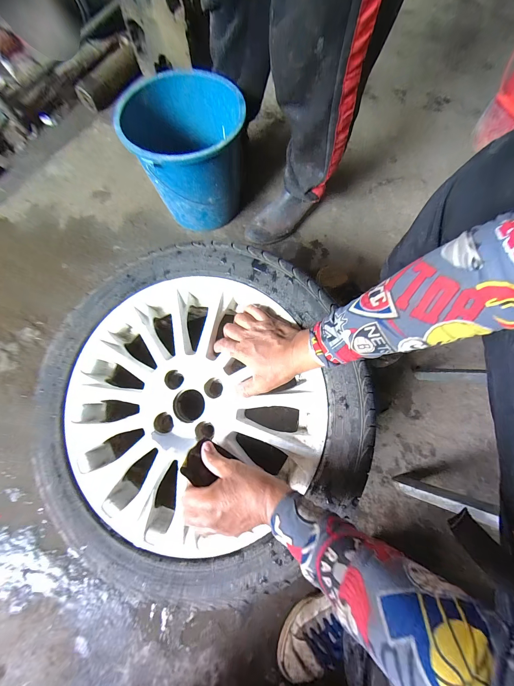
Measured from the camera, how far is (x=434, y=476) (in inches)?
24.16

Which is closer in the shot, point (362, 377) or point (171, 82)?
point (362, 377)

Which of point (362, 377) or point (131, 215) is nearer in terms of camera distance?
point (362, 377)

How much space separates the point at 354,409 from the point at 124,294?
0.43 meters

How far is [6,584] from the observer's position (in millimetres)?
569

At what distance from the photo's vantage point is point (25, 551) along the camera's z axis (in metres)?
0.59

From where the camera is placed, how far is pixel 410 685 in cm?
18.1

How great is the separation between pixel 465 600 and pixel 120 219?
1.07 metres

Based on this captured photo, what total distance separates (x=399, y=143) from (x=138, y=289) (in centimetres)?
99.3

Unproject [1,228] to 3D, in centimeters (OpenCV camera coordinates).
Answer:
(-81.9, -36.7, 87.8)

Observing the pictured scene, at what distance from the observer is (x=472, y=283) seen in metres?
0.21

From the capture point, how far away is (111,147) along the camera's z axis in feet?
3.31

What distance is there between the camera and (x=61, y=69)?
1.08m

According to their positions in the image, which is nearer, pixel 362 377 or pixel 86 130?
pixel 362 377

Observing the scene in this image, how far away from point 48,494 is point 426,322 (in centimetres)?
59.2

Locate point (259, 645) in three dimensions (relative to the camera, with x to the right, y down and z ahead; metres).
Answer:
(0.006, 0.584, 0.528)

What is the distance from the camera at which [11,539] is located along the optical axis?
59.6 centimetres

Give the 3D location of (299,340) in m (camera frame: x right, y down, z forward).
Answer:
(0.059, -0.003, 0.380)

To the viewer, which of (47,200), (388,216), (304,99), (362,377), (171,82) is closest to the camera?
(362,377)

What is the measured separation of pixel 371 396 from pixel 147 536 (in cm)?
40.4

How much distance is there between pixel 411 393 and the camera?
2.206ft

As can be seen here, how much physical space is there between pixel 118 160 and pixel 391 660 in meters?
1.32

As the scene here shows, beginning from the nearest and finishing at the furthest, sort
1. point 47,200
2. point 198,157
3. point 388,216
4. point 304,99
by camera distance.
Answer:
1. point 304,99
2. point 198,157
3. point 388,216
4. point 47,200
